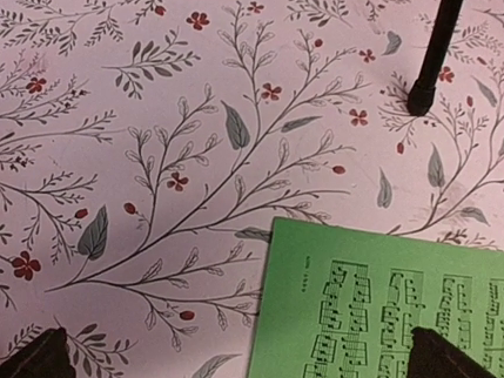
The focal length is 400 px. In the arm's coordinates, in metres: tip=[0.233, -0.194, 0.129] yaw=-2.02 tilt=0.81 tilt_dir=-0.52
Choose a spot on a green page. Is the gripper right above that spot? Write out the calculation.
Green page: pixel (383, 284)
Spot straight below the gripper: (222, 327)
Error right in the image ~ 0.098 m
Error up in the image ~ 0.023 m
Image right, in the arm's axes = (cos(yaw), sin(yaw)) = (cos(-2.02), sin(-2.02)) = (-0.434, -0.901)
Image up, in the arm's axes = (-sin(yaw), cos(yaw)) = (0.901, -0.434)
Move = error right * image right + error up * image up = 0.098 * (-0.434, -0.901) + 0.023 * (0.901, -0.434) = (-0.022, -0.098) m
New position = tip + move = (0.233, -0.194) + (-0.022, -0.098) = (0.211, -0.292) m
Length of the move = sqrt((-0.022)**2 + (-0.098)**2) = 0.100 m
Lined up (within 0.02 m)? 0.100 >= 0.02, so no
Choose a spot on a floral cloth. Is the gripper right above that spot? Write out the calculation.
Floral cloth: pixel (161, 114)
Spot straight below the gripper: (222, 327)
Error right in the image ~ -0.040 m
Error up in the image ~ 0.132 m
Image right, in the arm's axes = (cos(yaw), sin(yaw)) = (cos(-2.02), sin(-2.02)) = (-0.434, -0.901)
Image up, in the arm's axes = (-sin(yaw), cos(yaw)) = (0.901, -0.434)
Move = error right * image right + error up * image up = -0.040 * (-0.434, -0.901) + 0.132 * (0.901, -0.434) = (0.136, -0.021) m
New position = tip + move = (0.233, -0.194) + (0.136, -0.021) = (0.369, -0.215) m
Length of the move = sqrt(0.136**2 + (-0.021)**2) = 0.138 m
Lined up (within 0.02 m)? 0.138 >= 0.02, so no
